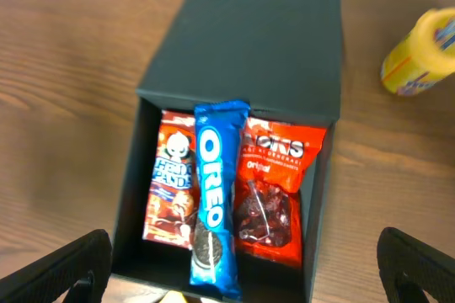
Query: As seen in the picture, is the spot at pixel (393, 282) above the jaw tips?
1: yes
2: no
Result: 2
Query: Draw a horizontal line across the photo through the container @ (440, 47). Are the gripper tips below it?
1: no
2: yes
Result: 2
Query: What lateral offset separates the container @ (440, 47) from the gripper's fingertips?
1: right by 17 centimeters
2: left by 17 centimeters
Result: 1
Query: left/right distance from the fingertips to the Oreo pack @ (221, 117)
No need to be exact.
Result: left by 2 centimeters
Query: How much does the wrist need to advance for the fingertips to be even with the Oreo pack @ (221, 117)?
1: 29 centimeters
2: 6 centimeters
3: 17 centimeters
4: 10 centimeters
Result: 3
